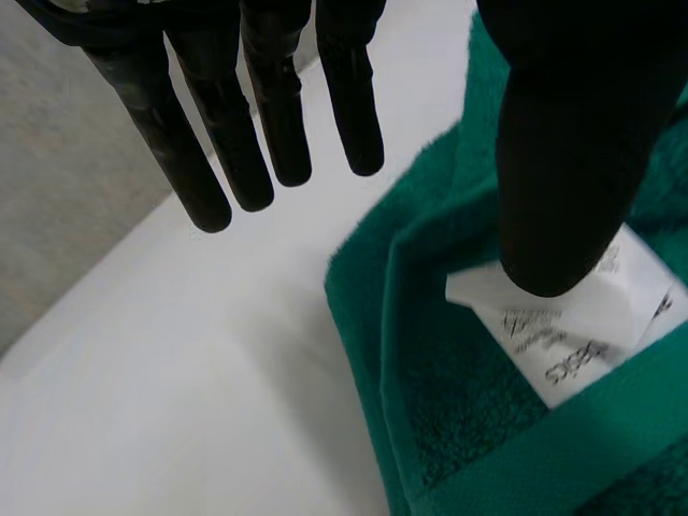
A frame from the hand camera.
Find the depth of the spot at pixel [27, 87]. In cm, please.
About 49.0cm.
How far back from the lens is the spot at pixel [96, 188] (cm)?
About 55.3cm.
Is the spot at pixel [4, 126] out past 100cm from the camera?
No.
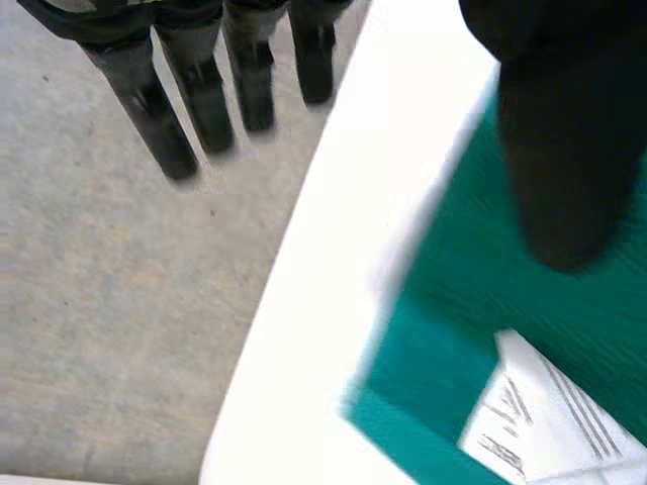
Find the depth of the spot at pixel [404, 27]. In cm, please.
About 40.3cm.
How far back from the lens is the spot at pixel [44, 103] (cm)?
About 43.4cm.
Is the spot at pixel [258, 404] out past 20cm from the camera?
Yes.
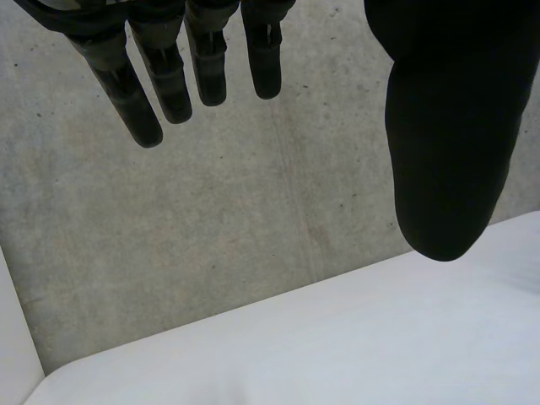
Find the depth of the spot at pixel [36, 336]. In cm, please.
About 62.6cm.
How far back from the lens is the spot at pixel [370, 305] (cm)?
About 56.7cm.
Is the spot at pixel [270, 213] out past 30cm from the camera?
Yes.
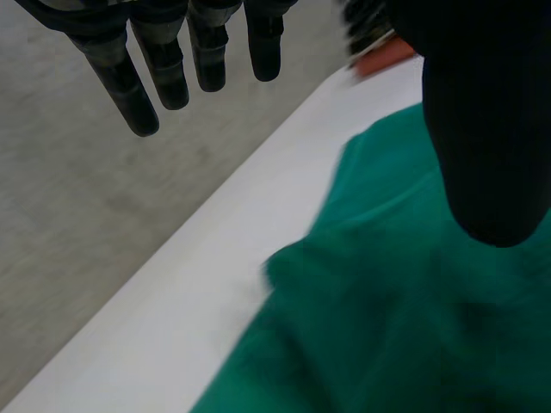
Find the depth of the spot at pixel [214, 103]. In cm, please.
About 70.3cm.
How far back from the lens is the spot at pixel [233, 209] (cm)?
About 50.2cm.
Is the spot at pixel [163, 396] out past 18cm from the camera?
Yes.
